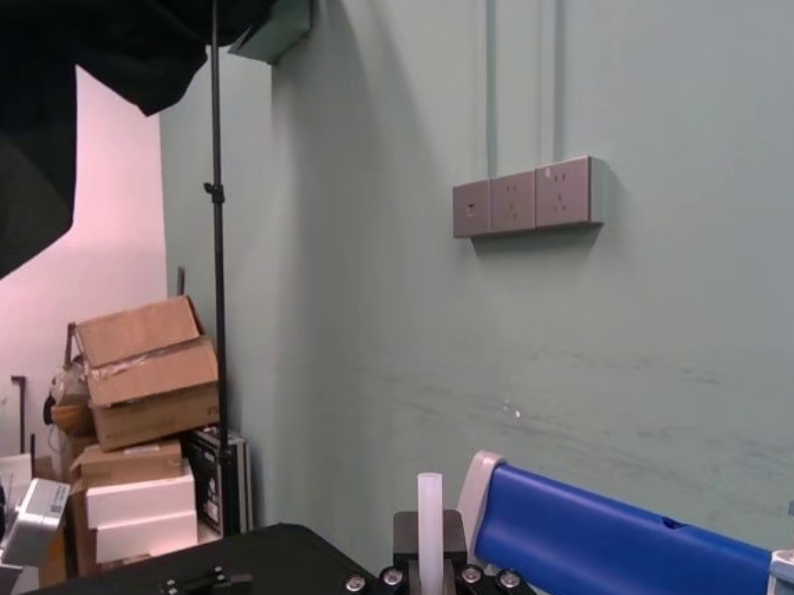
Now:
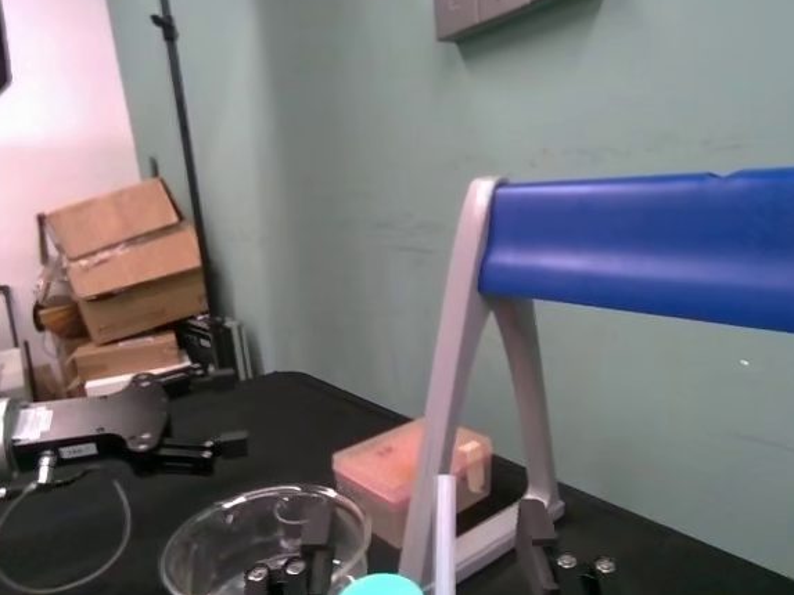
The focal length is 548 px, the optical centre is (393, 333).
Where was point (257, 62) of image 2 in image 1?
[290, 212]
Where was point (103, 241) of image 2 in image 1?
[126, 352]
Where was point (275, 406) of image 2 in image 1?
[278, 570]
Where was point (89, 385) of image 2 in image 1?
[90, 493]
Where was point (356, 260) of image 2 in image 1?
[365, 405]
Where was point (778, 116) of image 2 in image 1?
[746, 364]
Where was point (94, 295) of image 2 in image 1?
[110, 403]
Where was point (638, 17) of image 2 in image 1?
[627, 256]
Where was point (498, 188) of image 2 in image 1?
[497, 468]
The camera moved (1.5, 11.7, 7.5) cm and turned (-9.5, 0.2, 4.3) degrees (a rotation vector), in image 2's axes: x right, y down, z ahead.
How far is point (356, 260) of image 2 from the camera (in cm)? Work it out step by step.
Match in image 1: (365, 405)
Lens distortion: small
Corrected for the turn = (365, 405) rotated by (9.5, -0.2, -4.3) degrees = (365, 316)
Disparity in y = 316 - 260 = 56 px
Pixels from centre = 316 - 333 = -17 px
Depth = (focal length × move down - pixels from centre × move ahead) / disparity = (548 × 11.7 - (-17) × 7.5) / 56 = (6411.6 - (-127.5)) / 56 = 6539.1 / 56 = 116.8 cm
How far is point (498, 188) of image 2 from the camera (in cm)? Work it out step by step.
Match in image 1: (497, 468)
Lens distortion: small
Corrected for the turn = (497, 468) rotated by (9.5, -0.2, -4.3) degrees = (499, 367)
Disparity in y = 367 - 188 = 179 px
Pixels from centre = 367 - 333 = 34 px
Depth = (focal length × move down - pixels from centre × move ahead) / disparity = (548 × 11.7 - 34 × 7.5) / 179 = (6411.6 - 255) / 179 = 6156.6 / 179 = 34.4 cm
